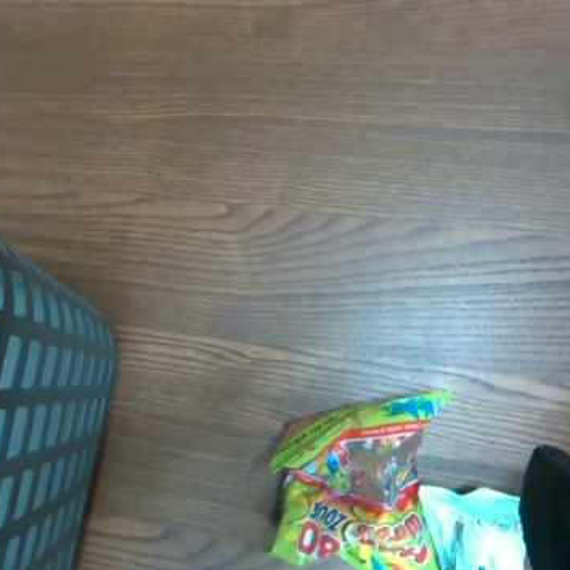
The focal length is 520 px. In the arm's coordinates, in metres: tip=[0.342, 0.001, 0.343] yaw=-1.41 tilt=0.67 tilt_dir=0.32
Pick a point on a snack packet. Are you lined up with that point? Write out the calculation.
Snack packet: at (346, 451)
Going straight down, the gripper lands at: (289, 416)
Gap right in the image ≈ 0.044 m
Gap up in the image ≈ -0.023 m
Image right, in the arm's axes = (cos(yaw), sin(yaw)) = (cos(-1.41), sin(-1.41)) = (0.160, -0.987)
Image up, in the arm's axes = (-sin(yaw), cos(yaw)) = (0.987, 0.160)
Move = gap right × image right + gap up × image up = 0.044 × (0.160, -0.987) + (-0.023) × (0.987, 0.160) = (-0.016, -0.047) m
Goal = tip + move = (0.342, 0.001) + (-0.016, -0.047) = (0.326, -0.046) m
Distance to move = √((-0.016)² + (-0.047)²) = 0.050 m
Lined up (within 0.02 m)? 0.050 ≥ 0.02, so no
